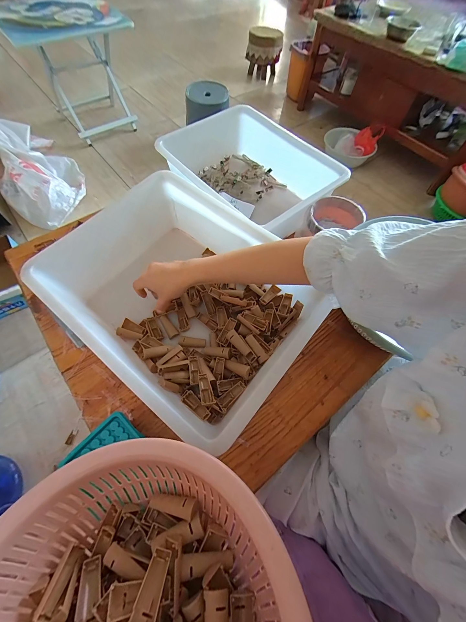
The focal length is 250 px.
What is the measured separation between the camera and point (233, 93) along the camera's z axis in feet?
6.544

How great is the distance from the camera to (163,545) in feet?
0.747

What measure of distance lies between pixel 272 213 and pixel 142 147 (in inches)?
54.35

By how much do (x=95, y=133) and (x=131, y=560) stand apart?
201.3cm

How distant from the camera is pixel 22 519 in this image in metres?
0.220

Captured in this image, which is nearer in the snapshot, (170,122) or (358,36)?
(358,36)

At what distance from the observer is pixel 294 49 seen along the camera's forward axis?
1.680m

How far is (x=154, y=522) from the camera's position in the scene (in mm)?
256

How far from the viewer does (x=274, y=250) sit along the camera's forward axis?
0.333 m

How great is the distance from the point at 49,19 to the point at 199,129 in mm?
1325

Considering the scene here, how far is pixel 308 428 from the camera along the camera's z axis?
1.349 ft

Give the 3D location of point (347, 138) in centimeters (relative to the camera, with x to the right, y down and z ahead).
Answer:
(70.6, -106.1, 151.5)

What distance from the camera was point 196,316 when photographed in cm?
47.5

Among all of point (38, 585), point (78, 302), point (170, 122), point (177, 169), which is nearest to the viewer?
point (38, 585)

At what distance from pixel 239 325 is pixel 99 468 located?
0.914ft

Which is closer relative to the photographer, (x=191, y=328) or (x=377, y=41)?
(x=191, y=328)

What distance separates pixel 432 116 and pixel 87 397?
2129 mm

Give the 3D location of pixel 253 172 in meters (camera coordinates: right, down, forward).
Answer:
(0.056, -0.372, 0.664)

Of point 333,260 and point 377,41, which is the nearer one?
point 333,260

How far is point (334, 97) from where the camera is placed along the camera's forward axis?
163.2 centimetres

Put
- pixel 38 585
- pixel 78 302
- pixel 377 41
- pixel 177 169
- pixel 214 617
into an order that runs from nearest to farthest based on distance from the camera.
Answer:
1. pixel 214 617
2. pixel 38 585
3. pixel 78 302
4. pixel 177 169
5. pixel 377 41

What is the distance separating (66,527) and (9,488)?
0.754 m

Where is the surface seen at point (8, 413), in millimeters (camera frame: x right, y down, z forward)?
(-778, 354, 852)
